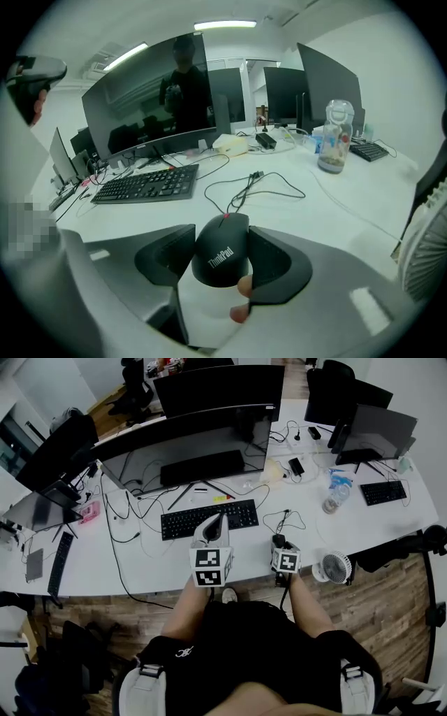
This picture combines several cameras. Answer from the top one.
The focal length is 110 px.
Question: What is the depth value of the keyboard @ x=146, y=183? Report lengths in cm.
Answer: roughly 25.2 centimetres

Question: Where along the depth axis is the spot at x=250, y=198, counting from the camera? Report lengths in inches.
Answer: roughly 7.7 inches

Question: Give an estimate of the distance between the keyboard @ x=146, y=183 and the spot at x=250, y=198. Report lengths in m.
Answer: roughly 0.270 metres

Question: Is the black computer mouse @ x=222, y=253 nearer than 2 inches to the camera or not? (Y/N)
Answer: N

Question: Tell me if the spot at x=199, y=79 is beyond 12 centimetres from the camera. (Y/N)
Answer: Y

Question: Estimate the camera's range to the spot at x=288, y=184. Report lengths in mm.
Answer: roughly 210 millimetres

